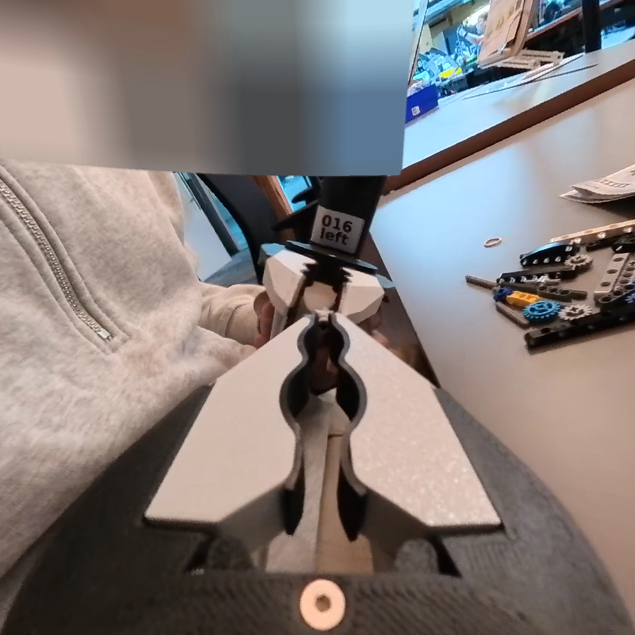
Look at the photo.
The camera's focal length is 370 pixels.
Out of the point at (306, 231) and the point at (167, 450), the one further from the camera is the point at (306, 231).
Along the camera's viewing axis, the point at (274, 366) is 4.0 in out.
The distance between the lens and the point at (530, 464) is 6.4 in.
